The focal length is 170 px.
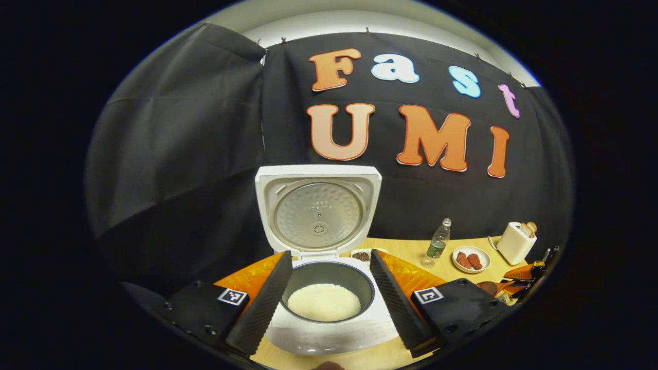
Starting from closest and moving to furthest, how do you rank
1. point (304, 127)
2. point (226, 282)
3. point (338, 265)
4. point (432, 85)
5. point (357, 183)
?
point (226, 282) < point (357, 183) < point (338, 265) < point (432, 85) < point (304, 127)

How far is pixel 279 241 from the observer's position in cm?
36.1

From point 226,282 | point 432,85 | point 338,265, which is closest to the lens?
point 226,282

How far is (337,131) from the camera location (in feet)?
2.555

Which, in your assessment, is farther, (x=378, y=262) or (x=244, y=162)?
(x=244, y=162)

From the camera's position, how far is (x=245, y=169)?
0.827m

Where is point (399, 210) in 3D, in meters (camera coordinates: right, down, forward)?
(0.354, 0.130, 0.764)

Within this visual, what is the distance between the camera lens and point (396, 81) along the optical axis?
0.600 metres

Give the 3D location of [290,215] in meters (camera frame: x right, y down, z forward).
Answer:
(-0.080, 0.067, 0.337)

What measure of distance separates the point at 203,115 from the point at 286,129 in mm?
510

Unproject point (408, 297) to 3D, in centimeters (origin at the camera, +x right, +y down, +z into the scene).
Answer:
(4.6, 7.1, 6.5)

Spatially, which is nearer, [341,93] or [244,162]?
[341,93]

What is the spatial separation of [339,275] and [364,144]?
0.636 m

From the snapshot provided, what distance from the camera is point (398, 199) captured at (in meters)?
0.754

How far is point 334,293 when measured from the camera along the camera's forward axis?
0.366 metres

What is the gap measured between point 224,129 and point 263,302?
81.8cm

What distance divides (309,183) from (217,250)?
26.96 inches

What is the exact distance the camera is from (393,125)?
26.56 inches

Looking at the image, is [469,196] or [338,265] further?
[469,196]

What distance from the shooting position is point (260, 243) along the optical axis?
1.017 m

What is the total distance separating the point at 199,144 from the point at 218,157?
5.38 inches

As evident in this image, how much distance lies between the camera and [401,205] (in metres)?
0.755

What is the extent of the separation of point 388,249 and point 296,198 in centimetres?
55.8
